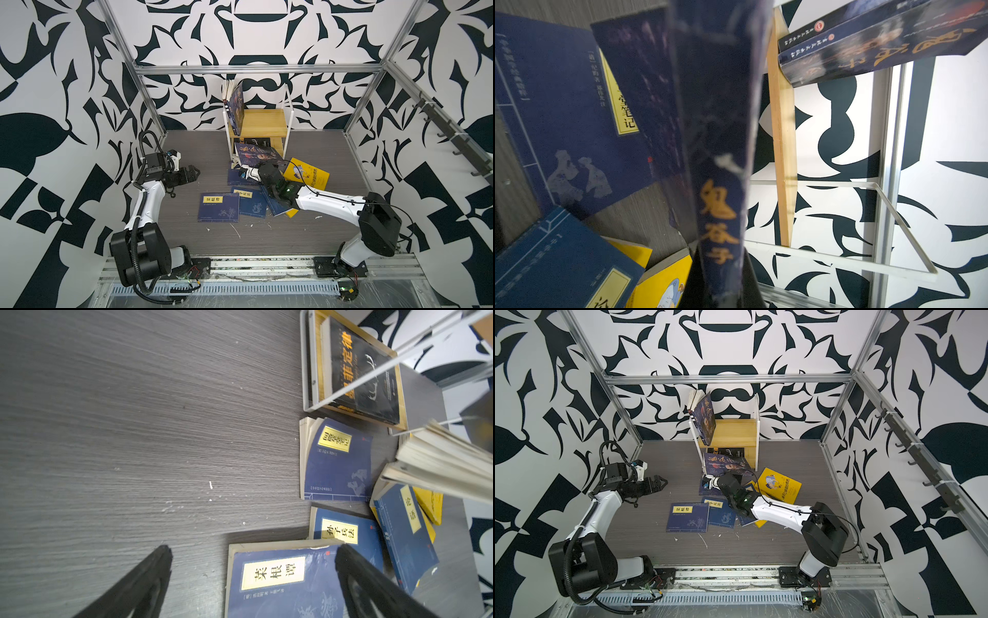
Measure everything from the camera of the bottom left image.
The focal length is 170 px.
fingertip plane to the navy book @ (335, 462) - 0.214 m.
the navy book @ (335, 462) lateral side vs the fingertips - Right.
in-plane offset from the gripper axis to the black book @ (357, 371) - Right by 0.199 m / up by 0.078 m.
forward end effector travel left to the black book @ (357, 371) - 0.289 m.
